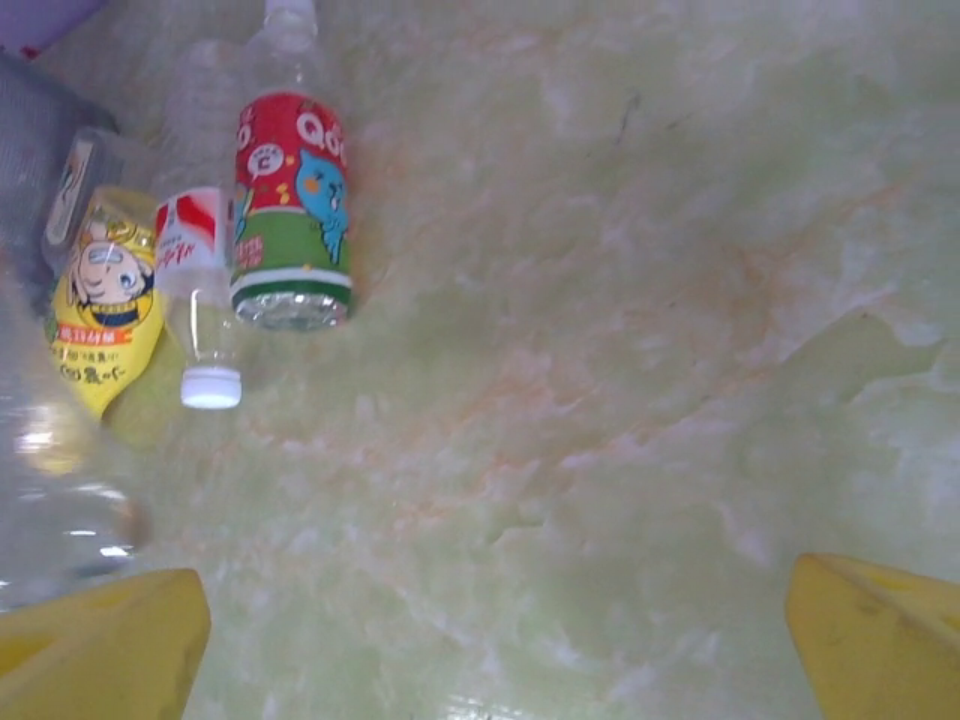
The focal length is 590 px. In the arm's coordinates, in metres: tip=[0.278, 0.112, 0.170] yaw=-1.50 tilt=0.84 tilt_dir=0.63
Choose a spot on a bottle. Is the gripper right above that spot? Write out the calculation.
Bottle: pixel (291, 254)
Going straight down, the gripper lands at: (704, 536)
Offset right in the image ≈ -0.171 m
Offset up in the image ≈ 0.138 m
Image right, in the arm's axes = (cos(yaw), sin(yaw)) = (cos(-1.50), sin(-1.50)) = (0.071, -0.997)
Image up, in the arm's axes = (-sin(yaw), cos(yaw)) = (0.997, 0.071)
Move = offset right × image right + offset up × image up = -0.171 × (0.071, -0.997) + 0.138 × (0.997, 0.071) = (0.125, 0.180) m
New position = tip + move = (0.278, 0.112) + (0.125, 0.180) = (0.403, 0.292) m
Distance to move = √(0.125² + 0.180²) = 0.219 m
Lined up (within 0.02 m)? 0.219 ≥ 0.02, so no
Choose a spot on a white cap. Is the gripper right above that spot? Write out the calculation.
White cap: pixel (207, 389)
Going straight down, the gripper lands at: (704, 536)
Offset right in the image ≈ -0.248 m
Offset up in the image ≈ 0.081 m
Image right, in the arm's axes = (cos(yaw), sin(yaw)) = (cos(-1.50), sin(-1.50)) = (0.071, -0.997)
Image up, in the arm's axes = (-sin(yaw), cos(yaw)) = (0.997, 0.071)
Move = offset right × image right + offset up × image up = -0.248 × (0.071, -0.997) + 0.081 × (0.997, 0.071) = (0.063, 0.253) m
New position = tip + move = (0.278, 0.112) + (0.063, 0.253) = (0.341, 0.365) m
Distance to move = √(0.063² + 0.253²) = 0.261 m
Lined up (within 0.02 m)? 0.261 ≥ 0.02, so no
